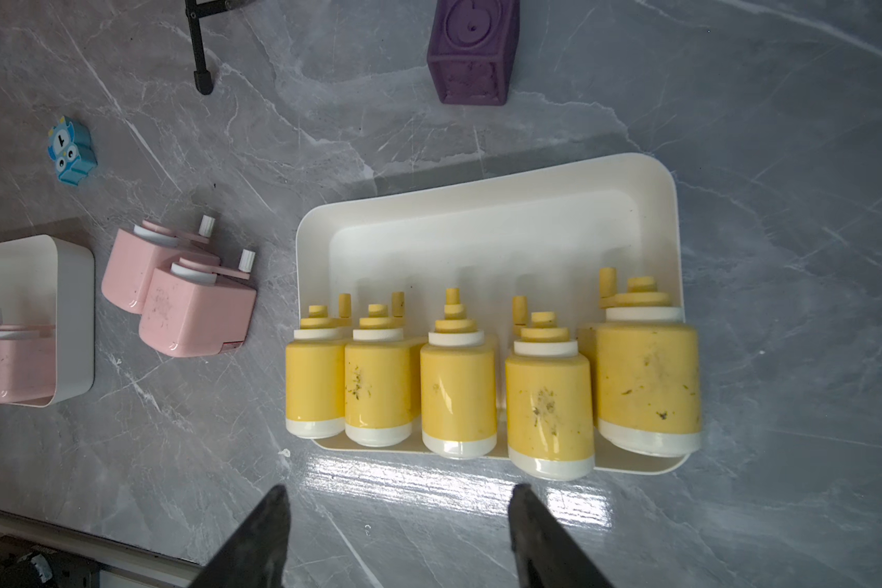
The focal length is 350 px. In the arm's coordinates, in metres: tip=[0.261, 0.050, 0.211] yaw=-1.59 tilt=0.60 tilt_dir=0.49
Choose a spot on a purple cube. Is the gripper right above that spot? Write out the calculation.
Purple cube: pixel (475, 29)
Going straight down, the gripper lands at: (464, 408)
Error right in the picture ≈ 0.003 m
Error up in the picture ≈ 0.235 m
Picture right, in the arm's axes = (cos(yaw), sin(yaw)) = (cos(-1.59), sin(-1.59)) = (-0.019, -1.000)
Picture up, in the arm's axes = (-sin(yaw), cos(yaw)) = (1.000, -0.019)
Move = error right * picture right + error up * picture up = 0.003 * (-0.019, -1.000) + 0.235 * (1.000, -0.019) = (0.235, -0.007) m
New position = tip + move = (0.261, 0.050) + (0.235, -0.007) = (0.496, 0.043) m
Length of the move = sqrt(0.235^2 + (-0.007)^2) = 0.235 m
Lined up (within 0.02 m)? 0.235 >= 0.02, so no
